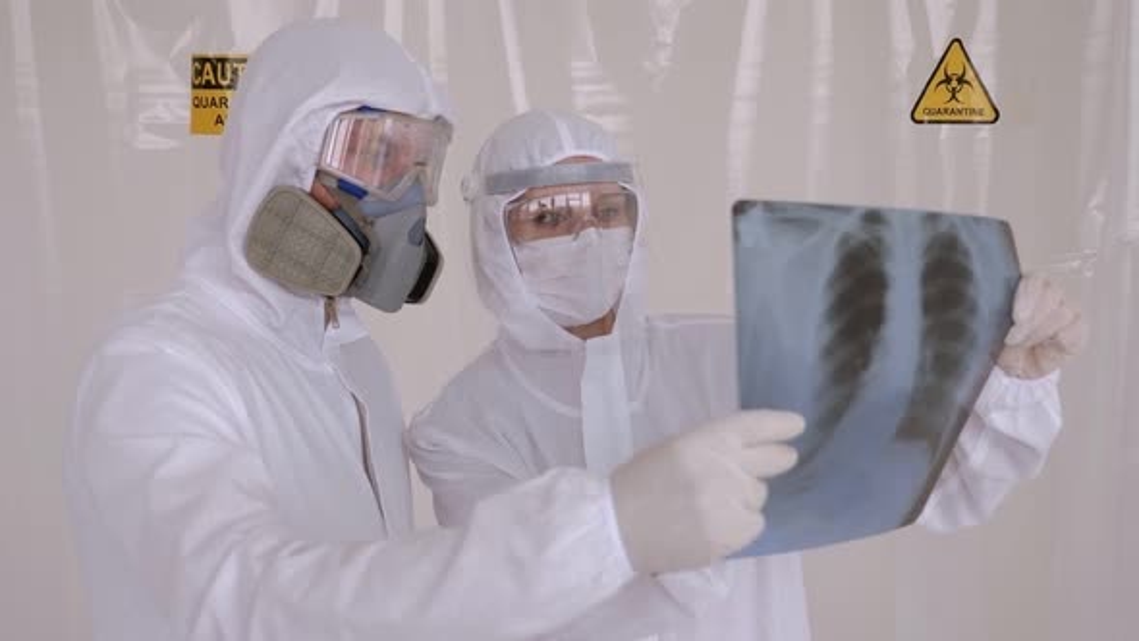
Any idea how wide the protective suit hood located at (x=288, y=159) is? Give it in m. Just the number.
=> 0.28
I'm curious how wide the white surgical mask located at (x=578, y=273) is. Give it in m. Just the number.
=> 0.15
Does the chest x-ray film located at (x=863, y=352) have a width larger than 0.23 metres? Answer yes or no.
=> Yes
